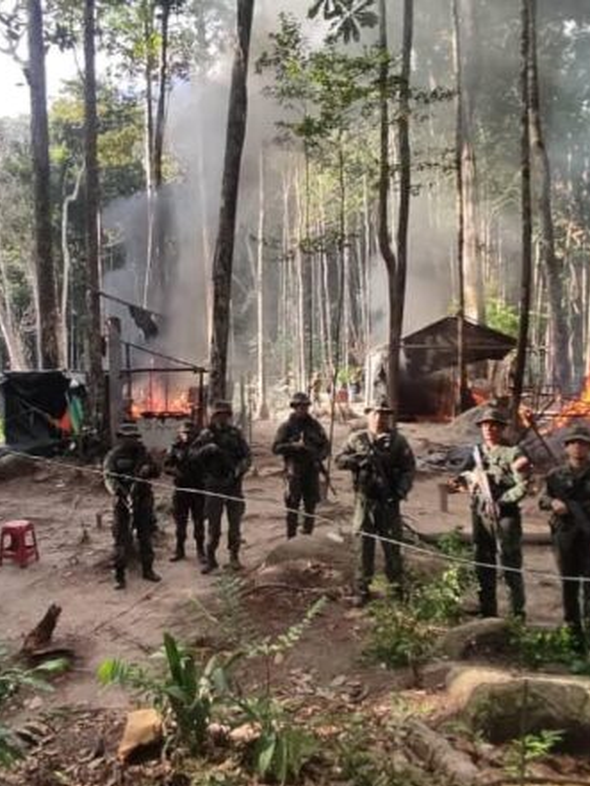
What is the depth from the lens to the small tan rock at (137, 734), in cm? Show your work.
Opposite edges: (131, 710), (131, 759)
True size across the line of sight ≈ 27.6 cm
Size in pixels = 759 - 710 = 49 px
Focal length ≈ 680 px
Depth = focal length · true size / size in pixels = 680 · 27.6 / 49 = 383.0 cm
